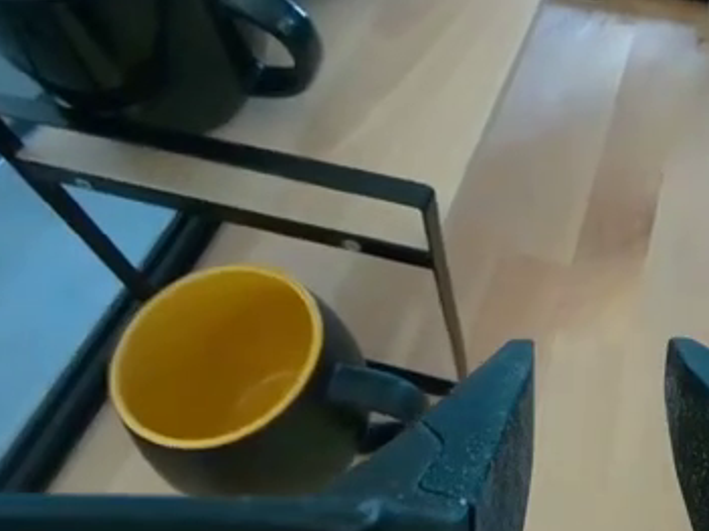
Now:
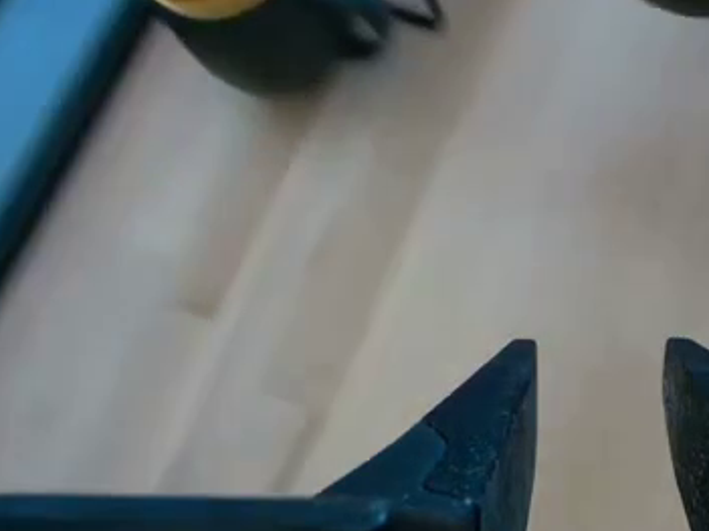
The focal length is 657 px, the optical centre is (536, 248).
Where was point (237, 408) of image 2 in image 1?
out of view
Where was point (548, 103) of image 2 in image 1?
[608, 484]
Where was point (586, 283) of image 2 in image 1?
out of view
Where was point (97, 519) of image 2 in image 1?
on the gripper
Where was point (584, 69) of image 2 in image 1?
[642, 436]
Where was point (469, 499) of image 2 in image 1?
on the gripper
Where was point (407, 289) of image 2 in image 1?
out of view
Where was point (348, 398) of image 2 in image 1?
out of view
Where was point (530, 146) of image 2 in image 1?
out of view
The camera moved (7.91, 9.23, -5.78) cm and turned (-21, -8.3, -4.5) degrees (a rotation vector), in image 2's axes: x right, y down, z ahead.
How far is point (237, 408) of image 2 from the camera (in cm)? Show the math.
Match in image 1: out of view, so can't triangulate
Estimated depth ≈ 38.8 cm
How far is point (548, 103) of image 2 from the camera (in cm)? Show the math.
Match in image 1: (608, 484)
Lens distortion: small
Corrected for the turn = (608, 484) rotated by (21, 8.3, 4.5) degrees = (691, 244)
Disparity in x = 691 - 548 = 143 px
Pixels from centre = 691 - 536 = 155 px
Depth = (focal length × move right - pixels from centre × move ahead) / disparity = (657 × 7.91 - 155 × (-5.78)) / 143 = (5196.87 - (-895.9)) / 143 = 6092.77 / 143 = 42.6 cm
